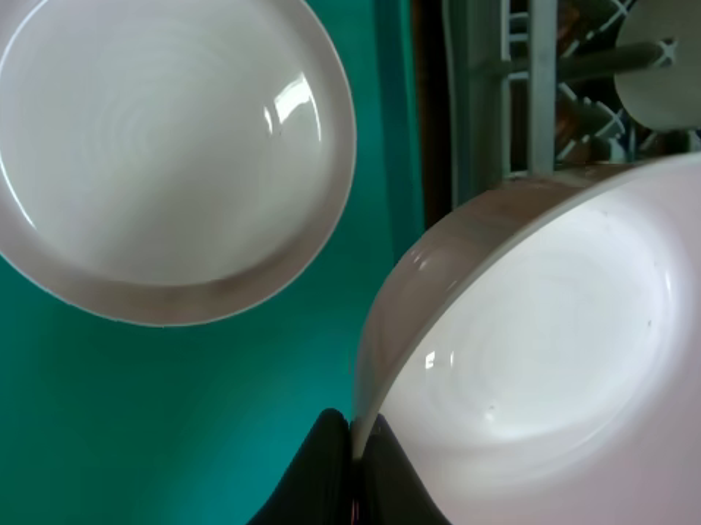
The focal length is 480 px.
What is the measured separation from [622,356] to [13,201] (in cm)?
26.5

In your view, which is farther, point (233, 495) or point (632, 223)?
point (233, 495)

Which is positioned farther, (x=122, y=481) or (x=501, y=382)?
(x=122, y=481)

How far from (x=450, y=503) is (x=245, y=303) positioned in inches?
6.17

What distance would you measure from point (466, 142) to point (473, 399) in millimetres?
139

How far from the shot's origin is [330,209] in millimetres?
248

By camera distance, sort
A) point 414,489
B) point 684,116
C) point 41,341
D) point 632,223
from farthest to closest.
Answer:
point 41,341 > point 684,116 > point 632,223 > point 414,489

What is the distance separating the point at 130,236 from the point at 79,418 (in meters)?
0.116

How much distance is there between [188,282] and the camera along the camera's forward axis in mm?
256

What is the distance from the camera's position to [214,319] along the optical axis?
250 mm

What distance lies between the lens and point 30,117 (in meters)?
0.225

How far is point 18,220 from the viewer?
0.232m

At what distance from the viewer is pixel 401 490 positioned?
6.2 cm

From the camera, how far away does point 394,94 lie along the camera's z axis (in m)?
0.248

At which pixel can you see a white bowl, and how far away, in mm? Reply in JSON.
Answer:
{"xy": [571, 337], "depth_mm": 120}

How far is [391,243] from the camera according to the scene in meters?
0.277

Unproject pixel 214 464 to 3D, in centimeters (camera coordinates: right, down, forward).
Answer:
(-8.5, 12.6, 29.6)

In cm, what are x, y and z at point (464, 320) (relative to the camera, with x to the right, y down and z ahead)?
(2.7, 1.4, 11.3)
